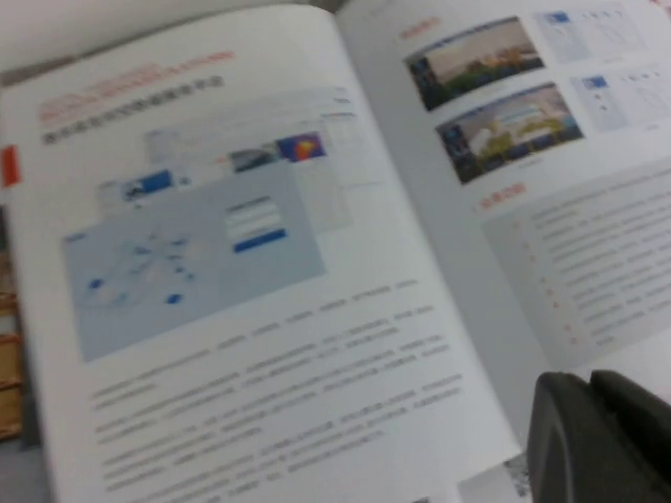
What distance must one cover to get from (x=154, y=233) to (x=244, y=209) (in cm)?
5.0

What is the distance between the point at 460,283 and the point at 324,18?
0.21 metres

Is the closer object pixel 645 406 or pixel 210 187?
pixel 645 406

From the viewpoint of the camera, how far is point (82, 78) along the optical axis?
1.266ft

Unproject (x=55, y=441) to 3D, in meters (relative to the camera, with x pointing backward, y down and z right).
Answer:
(-0.304, 0.087, -0.131)

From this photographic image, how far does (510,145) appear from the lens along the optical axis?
1.116 ft

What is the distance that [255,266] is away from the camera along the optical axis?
332 mm

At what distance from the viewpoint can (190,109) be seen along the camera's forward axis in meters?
0.37

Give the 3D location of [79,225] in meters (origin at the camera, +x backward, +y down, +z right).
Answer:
(-0.347, -0.019, -0.137)

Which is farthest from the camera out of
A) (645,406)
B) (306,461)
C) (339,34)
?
(339,34)

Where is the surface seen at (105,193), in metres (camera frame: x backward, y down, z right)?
(-0.353, -0.037, -0.125)

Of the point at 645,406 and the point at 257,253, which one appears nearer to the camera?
the point at 645,406

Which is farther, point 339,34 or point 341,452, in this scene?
point 339,34

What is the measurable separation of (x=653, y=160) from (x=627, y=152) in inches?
0.55

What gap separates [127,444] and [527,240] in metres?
0.22

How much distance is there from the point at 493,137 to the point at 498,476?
0.575 feet

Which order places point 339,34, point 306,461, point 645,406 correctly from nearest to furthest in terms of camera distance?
point 645,406, point 306,461, point 339,34

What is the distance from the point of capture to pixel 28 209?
13.93 inches

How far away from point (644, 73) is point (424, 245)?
6.14 inches

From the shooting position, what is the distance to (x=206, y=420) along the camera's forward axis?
0.30 m

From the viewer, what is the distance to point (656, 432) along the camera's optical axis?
0.09 meters

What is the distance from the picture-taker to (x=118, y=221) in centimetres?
34.5

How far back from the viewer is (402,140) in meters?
0.37
